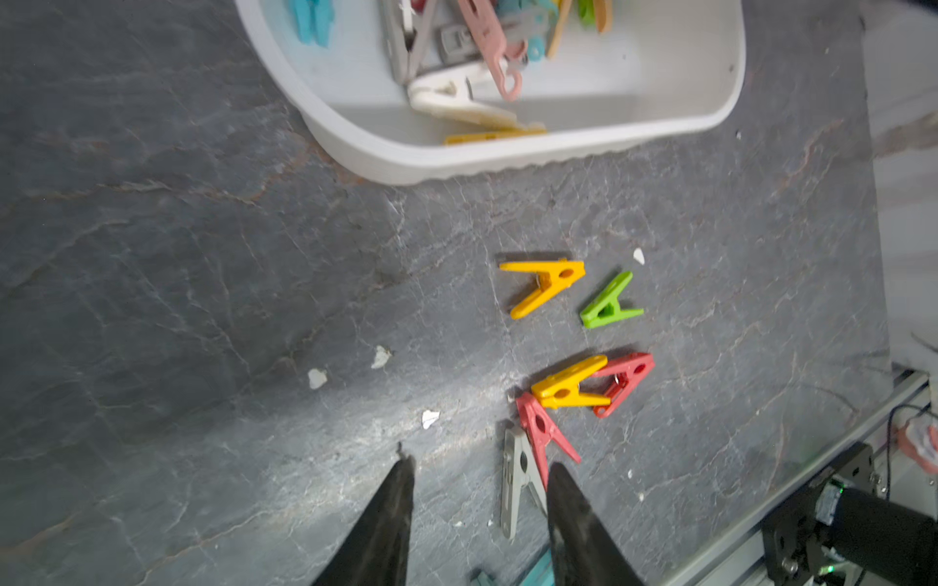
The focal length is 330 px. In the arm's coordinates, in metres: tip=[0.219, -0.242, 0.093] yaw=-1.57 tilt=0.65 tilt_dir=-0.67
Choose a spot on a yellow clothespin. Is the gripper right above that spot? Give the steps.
Yellow clothespin: at (555, 391)
Going straight down, the gripper lands at: (407, 398)
Error right in the image: about 0.084 m
Error up in the image: about -0.002 m
Image right, in the arm's axes = (cos(yaw), sin(yaw)) = (cos(-1.57), sin(-1.57)) = (0.001, -1.000)
Image up, in the arm's axes = (-sin(yaw), cos(yaw)) = (1.000, 0.001)
Move = error right * image right + error up * image up = 0.084 * (0.001, -1.000) + (-0.002) * (1.000, 0.001) = (-0.002, -0.084) m
Goal = tip + move = (0.219, -0.242) + (-0.002, -0.084) = (0.217, -0.326) m
Length of the move = sqrt((-0.002)^2 + (-0.084)^2) = 0.084 m
Lined up (within 0.02 m)? 0.084 >= 0.02, so no
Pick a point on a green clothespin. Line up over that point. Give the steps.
Green clothespin: at (604, 312)
Going straight down, the gripper lands at: (407, 398)
Error right in the image: about 0.130 m
Error up in the image: about 0.040 m
Image right, in the arm's axes = (cos(yaw), sin(yaw)) = (cos(-1.57), sin(-1.57)) = (0.001, -1.000)
Image up, in the arm's axes = (-sin(yaw), cos(yaw)) = (1.000, 0.001)
Move = error right * image right + error up * image up = 0.130 * (0.001, -1.000) + 0.040 * (1.000, 0.001) = (0.040, -0.130) m
Goal = tip + move = (0.219, -0.242) + (0.040, -0.130) = (0.259, -0.372) m
Length of the move = sqrt(0.040^2 + (-0.130)^2) = 0.136 m
Lined up to begin with (within 0.02 m)? 0.136 >= 0.02, so no
